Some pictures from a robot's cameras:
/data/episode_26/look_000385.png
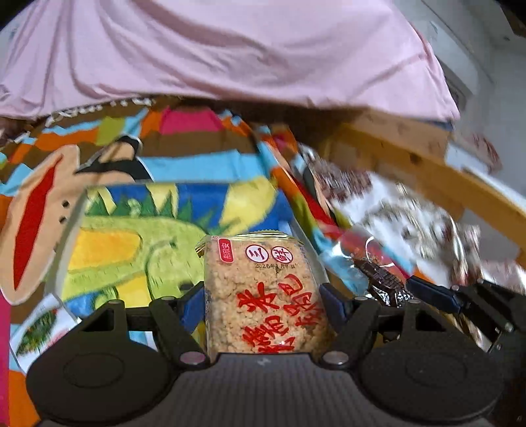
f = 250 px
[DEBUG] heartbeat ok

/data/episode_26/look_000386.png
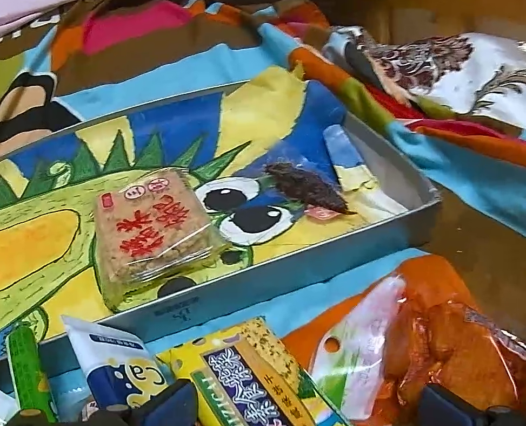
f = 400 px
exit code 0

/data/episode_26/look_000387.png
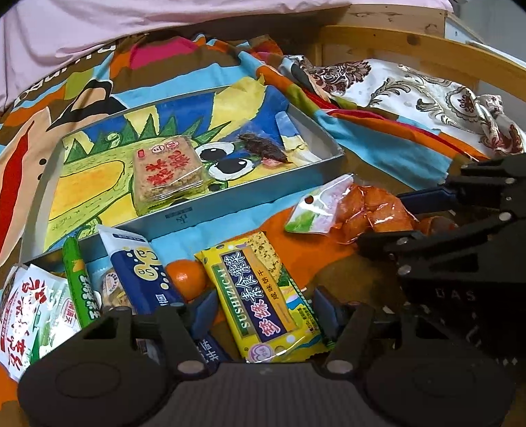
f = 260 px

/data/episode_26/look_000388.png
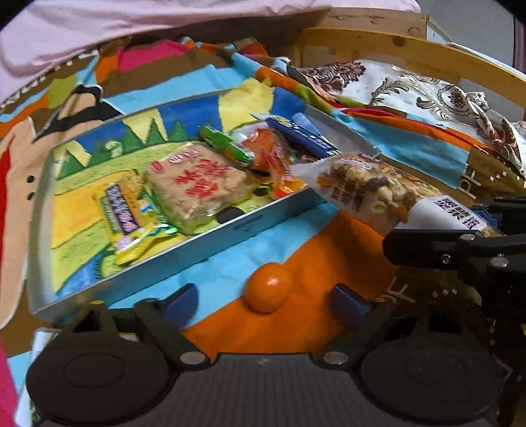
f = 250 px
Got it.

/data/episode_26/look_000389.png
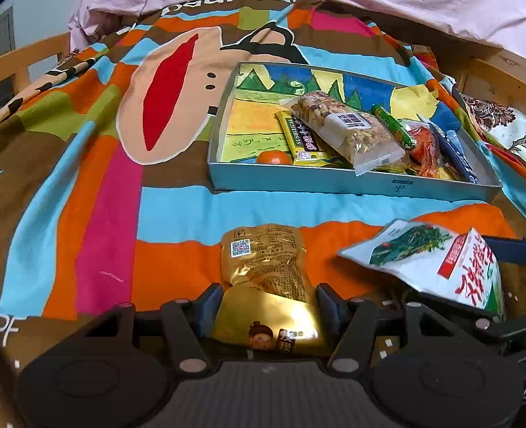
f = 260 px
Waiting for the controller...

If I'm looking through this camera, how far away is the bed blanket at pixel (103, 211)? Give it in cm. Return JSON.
{"result_cm": 17.9}
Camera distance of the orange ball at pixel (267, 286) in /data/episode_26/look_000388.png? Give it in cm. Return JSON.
{"result_cm": 14.4}
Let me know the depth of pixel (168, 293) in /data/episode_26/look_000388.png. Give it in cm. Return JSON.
{"result_cm": 16.0}
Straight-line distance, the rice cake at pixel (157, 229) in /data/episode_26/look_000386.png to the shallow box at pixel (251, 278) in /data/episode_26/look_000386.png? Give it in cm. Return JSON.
{"result_cm": 8.0}
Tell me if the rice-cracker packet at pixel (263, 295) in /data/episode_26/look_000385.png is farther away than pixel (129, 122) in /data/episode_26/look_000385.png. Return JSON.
{"result": false}
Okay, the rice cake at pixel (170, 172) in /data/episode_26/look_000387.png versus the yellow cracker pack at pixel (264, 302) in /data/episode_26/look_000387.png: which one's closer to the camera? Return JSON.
{"result": "yellow cracker pack"}
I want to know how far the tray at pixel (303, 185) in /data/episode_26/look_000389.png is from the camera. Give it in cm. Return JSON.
{"result_cm": 23.5}
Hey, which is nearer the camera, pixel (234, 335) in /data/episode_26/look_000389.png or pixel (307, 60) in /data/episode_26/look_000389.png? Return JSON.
{"result": "pixel (234, 335) in /data/episode_26/look_000389.png"}
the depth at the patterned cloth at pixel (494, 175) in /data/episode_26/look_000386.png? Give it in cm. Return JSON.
{"result_cm": 25.1}
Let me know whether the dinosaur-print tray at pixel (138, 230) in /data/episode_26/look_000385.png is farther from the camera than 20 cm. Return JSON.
{"result": true}
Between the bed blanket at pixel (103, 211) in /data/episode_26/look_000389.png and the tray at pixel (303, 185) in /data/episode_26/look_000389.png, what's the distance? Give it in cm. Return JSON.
{"result_cm": 17.4}
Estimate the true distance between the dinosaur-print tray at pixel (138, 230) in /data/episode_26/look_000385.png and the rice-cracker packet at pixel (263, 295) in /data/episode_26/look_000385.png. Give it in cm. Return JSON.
{"result_cm": 28.9}
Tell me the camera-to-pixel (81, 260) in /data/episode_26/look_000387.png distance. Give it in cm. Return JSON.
{"result_cm": 15.8}
